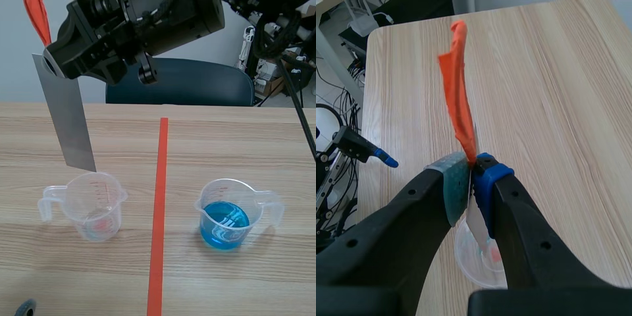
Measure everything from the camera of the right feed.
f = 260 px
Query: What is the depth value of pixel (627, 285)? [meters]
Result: Approx. 0.332m.
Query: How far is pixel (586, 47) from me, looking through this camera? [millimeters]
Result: Approx. 553mm.
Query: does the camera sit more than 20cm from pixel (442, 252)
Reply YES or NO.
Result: YES.
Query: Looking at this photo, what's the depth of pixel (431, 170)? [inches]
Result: Approx. 4.1in.
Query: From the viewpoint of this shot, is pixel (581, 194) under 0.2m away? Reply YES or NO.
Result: NO.
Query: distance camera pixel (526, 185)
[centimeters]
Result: Approx. 41.7cm.
